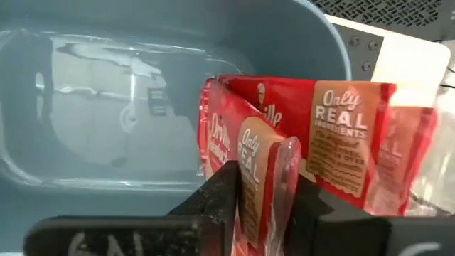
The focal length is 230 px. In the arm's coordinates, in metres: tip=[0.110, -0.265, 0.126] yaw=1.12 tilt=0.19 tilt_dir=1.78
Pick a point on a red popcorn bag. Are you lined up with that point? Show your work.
Red popcorn bag: at (259, 177)
Where the gripper would land: (250, 168)
Gap right in the image ≈ -0.004 m
Gap up in the image ≈ 0.009 m, after correcting for the viewing angle (in raw pixels, the point is below the landing spot)
Image right, in the arm's axes = (cos(yaw), sin(yaw)) = (cos(1.12), sin(1.12)) = (0.436, 0.900)
Image up, in the arm's axes = (-sin(yaw), cos(yaw)) = (-0.900, 0.436)
Move = gap right × image right + gap up × image up = -0.004 × (0.436, 0.900) + 0.009 × (-0.900, 0.436) = (-0.010, 0.000) m
New position = tip + move = (0.110, -0.265) + (-0.010, 0.000) = (0.100, -0.265) m
Distance to move = √((-0.010)² + 0.000²) = 0.010 m
Lined up (within 0.02 m)? 0.010 < 0.02, so yes
